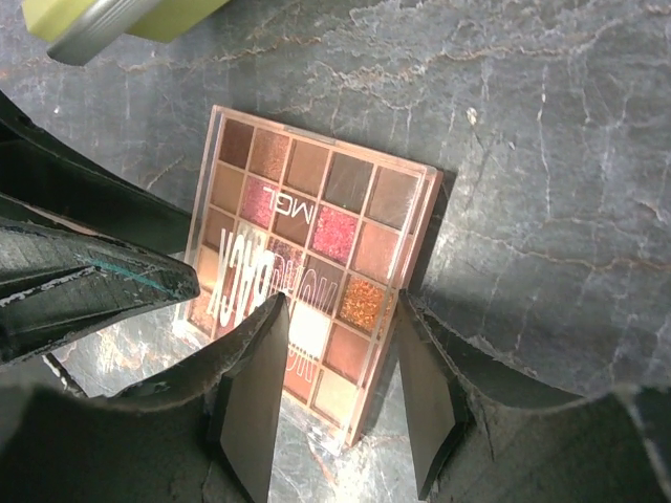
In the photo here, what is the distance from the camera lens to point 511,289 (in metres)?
0.133

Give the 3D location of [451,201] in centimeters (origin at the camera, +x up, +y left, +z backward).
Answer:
(1.6, -3.7, -14.2)

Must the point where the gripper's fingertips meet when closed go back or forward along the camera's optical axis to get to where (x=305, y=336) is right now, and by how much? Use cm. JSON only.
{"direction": "forward", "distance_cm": 2.2}

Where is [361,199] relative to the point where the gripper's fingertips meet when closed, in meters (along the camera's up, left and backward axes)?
(0.035, -0.007, -0.005)

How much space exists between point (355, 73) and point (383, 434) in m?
0.129

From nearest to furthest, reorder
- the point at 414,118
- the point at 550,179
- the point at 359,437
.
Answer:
the point at 550,179 → the point at 414,118 → the point at 359,437

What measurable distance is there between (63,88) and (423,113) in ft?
0.801

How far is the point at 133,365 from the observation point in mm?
256

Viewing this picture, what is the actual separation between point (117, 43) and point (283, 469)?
0.757 ft

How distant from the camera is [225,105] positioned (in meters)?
0.198

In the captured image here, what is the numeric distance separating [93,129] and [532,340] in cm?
25.6

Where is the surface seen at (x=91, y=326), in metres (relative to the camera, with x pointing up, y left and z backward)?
(-0.027, 0.088, -0.165)

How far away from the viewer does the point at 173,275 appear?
0.168 metres

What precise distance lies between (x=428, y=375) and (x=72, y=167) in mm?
164

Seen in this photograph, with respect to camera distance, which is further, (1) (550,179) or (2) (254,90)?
(2) (254,90)

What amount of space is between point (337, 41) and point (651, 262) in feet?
0.402

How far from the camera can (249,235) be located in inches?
7.31

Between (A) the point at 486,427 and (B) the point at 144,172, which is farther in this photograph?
(B) the point at 144,172

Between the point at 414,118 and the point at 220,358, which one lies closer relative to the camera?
the point at 220,358

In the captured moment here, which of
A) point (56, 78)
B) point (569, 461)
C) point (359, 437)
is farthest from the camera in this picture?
point (56, 78)

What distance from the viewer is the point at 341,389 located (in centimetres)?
16.5

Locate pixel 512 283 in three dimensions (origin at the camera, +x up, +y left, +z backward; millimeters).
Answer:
(-9, -52, -133)

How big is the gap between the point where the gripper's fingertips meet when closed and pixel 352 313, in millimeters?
11

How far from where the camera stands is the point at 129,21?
147 millimetres

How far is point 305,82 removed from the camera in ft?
0.565

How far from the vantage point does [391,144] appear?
0.502ft

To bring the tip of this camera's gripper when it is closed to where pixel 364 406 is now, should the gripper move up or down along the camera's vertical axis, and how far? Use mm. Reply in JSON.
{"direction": "down", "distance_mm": 38}
